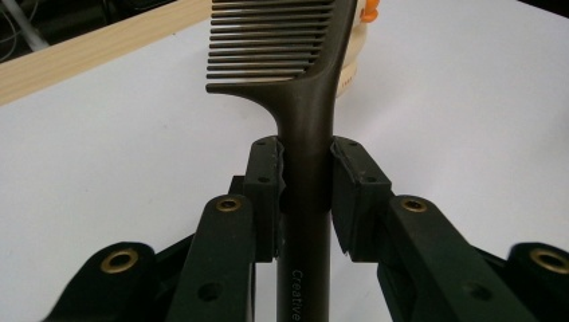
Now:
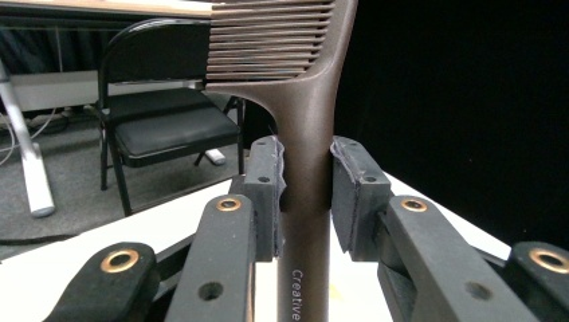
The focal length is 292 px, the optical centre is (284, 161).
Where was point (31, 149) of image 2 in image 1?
[35, 34]
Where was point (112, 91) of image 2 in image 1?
out of view
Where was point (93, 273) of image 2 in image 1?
on the gripper
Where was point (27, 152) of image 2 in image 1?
[32, 37]
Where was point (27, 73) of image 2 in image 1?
out of view
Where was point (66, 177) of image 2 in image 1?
hidden
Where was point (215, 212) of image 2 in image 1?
on the gripper
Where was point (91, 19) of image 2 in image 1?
out of view
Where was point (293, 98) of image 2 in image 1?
moved
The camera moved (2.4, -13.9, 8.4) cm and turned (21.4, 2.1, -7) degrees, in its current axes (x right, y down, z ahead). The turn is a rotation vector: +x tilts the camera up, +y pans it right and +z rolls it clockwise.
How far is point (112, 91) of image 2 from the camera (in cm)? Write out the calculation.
Same point in image 1: out of view, so can't triangulate
Depth by eye ≈ 105.6 cm
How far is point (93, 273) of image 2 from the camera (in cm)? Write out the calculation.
Same point in image 1: it moves with the camera, so can't triangulate
Depth by eye ≈ 5.5 cm
